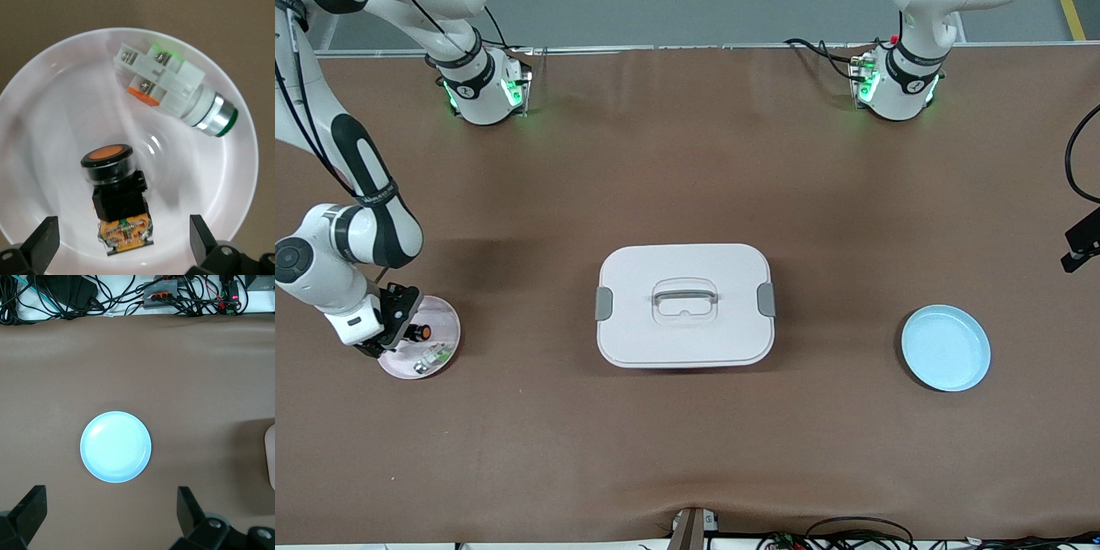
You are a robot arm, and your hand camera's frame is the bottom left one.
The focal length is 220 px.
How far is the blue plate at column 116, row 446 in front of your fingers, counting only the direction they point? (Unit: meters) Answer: Approx. 0.426 m
